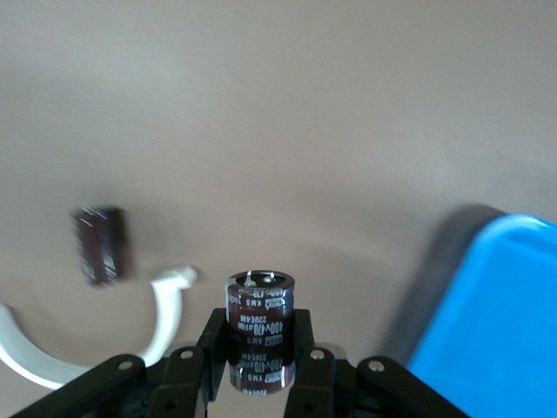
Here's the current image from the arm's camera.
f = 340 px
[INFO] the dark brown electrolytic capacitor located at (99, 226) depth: 264 mm
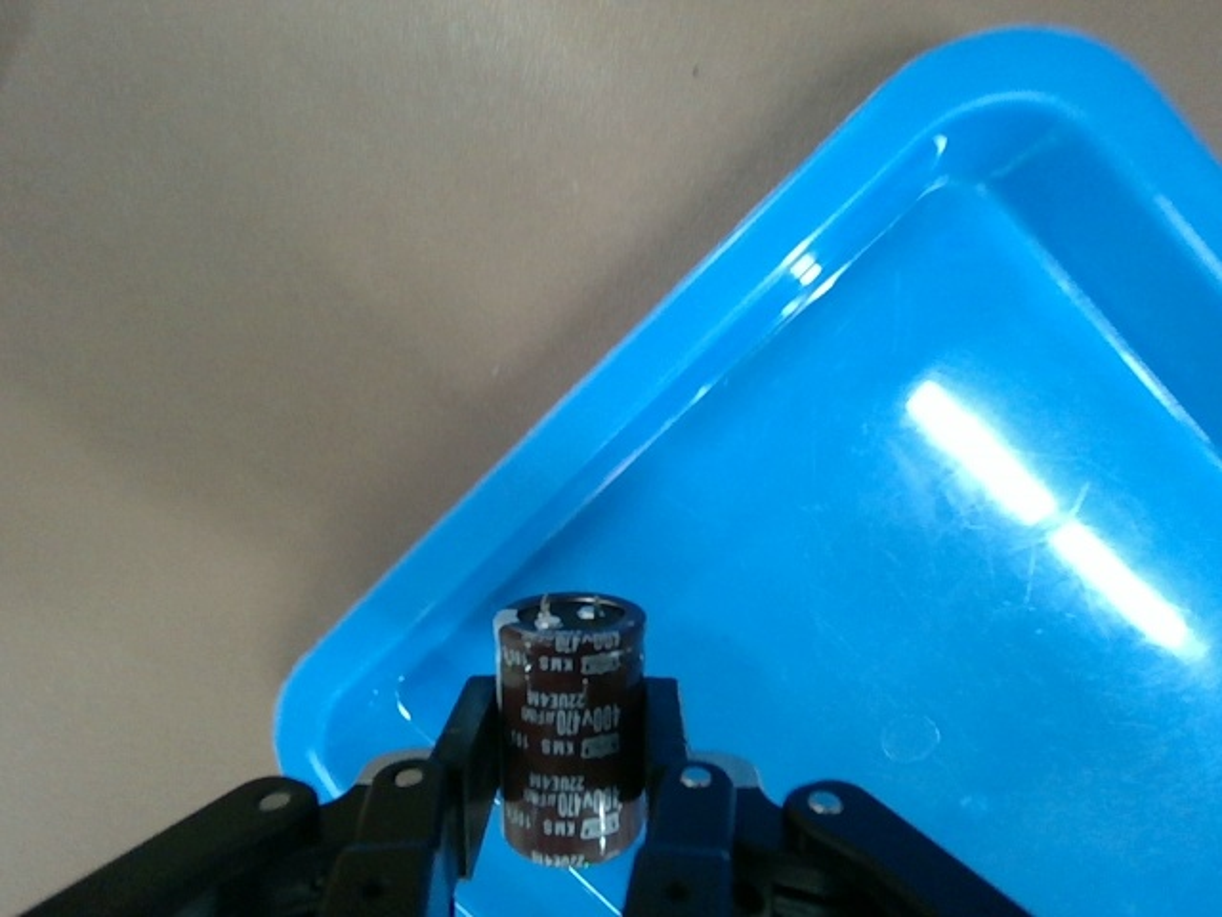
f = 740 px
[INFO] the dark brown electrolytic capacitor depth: 135 mm
